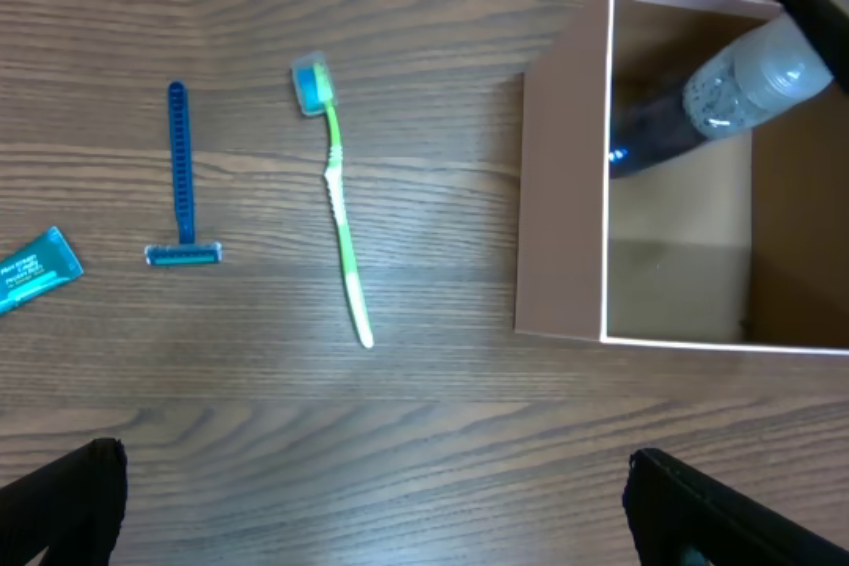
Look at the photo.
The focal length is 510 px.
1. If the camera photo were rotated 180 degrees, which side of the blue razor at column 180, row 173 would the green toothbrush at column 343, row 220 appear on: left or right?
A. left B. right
A
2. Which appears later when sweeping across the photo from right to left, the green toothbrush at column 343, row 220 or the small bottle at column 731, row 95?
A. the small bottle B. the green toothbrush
B
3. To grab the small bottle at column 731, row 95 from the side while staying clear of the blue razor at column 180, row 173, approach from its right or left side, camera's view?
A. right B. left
A
